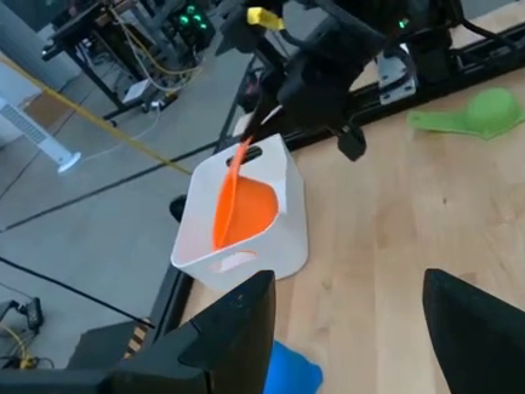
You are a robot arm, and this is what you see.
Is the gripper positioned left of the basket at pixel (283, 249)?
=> No.
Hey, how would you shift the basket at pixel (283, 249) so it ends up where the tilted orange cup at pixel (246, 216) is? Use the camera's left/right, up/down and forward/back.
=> 1.7 inches to the left / 1.4 inches up / 1.0 inches forward.
